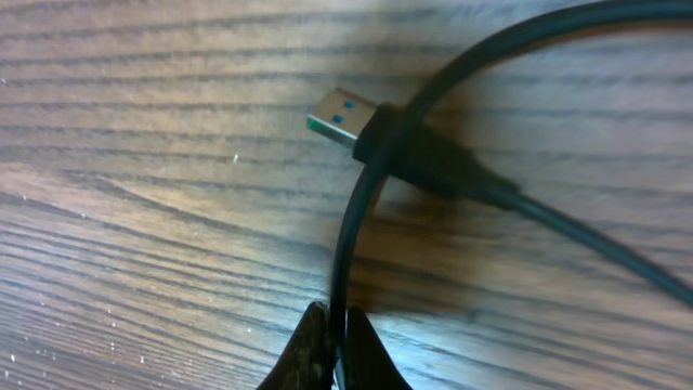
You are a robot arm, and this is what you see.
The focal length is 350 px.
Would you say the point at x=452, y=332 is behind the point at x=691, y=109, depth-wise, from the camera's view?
Yes

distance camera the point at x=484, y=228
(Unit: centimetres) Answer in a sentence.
The point at x=484, y=228 sits about 9 centimeters away.

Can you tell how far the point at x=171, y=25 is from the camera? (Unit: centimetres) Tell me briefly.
Somewhere near 10 centimeters.

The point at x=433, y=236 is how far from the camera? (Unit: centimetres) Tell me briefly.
Roughly 9 centimeters from the viewpoint.

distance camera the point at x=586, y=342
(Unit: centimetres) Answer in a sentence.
It's about 9 centimeters away.

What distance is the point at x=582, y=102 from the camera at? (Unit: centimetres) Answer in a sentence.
It's roughly 8 centimeters from the lens.

